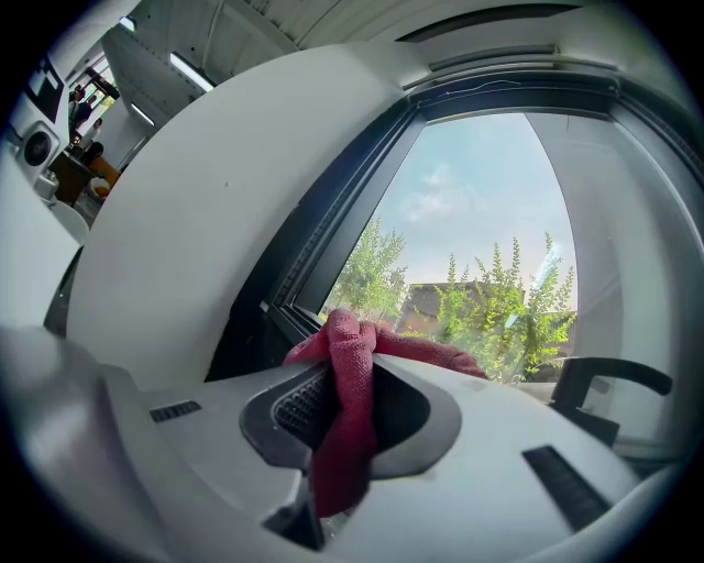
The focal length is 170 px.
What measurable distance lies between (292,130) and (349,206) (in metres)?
0.172

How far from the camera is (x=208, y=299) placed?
7.48 inches

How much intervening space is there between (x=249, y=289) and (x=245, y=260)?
0.046 m

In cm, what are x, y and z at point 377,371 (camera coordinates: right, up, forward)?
(1.1, -5.3, 8.4)

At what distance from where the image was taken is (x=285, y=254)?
0.847ft

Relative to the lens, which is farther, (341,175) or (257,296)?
(341,175)

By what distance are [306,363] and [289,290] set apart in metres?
0.168

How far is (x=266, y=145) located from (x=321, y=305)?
281 mm

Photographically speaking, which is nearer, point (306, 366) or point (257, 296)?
point (306, 366)

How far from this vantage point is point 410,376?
0.238 ft

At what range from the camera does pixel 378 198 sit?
13.49 inches

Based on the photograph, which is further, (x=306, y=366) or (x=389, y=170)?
(x=389, y=170)

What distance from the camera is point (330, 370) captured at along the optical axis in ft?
0.280

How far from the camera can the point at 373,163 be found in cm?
31.1

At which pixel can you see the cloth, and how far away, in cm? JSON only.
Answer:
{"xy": [349, 410], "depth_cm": 7.7}

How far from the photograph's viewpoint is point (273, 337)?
202mm

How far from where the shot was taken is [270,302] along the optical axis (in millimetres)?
221

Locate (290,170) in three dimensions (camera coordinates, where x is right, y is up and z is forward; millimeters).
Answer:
(-111, 175, 241)
